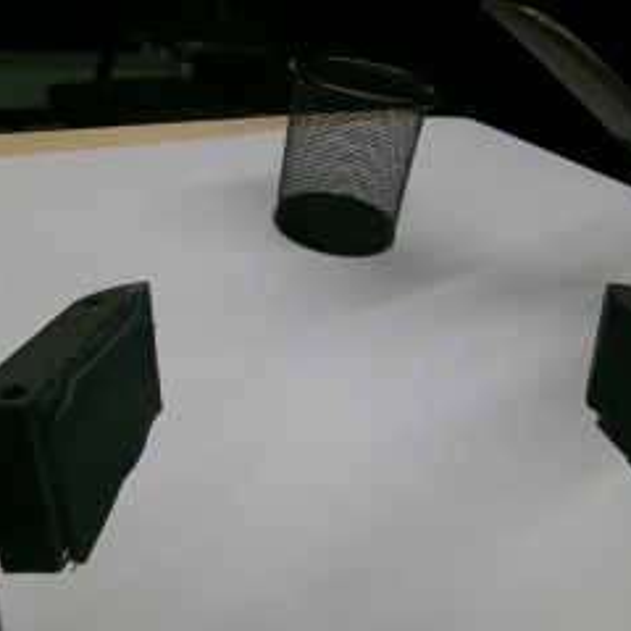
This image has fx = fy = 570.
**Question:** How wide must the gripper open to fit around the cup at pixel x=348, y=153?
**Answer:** ~0.077m

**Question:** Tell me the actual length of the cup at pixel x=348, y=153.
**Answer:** ~0.128m

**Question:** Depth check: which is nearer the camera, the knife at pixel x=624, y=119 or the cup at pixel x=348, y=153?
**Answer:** The knife

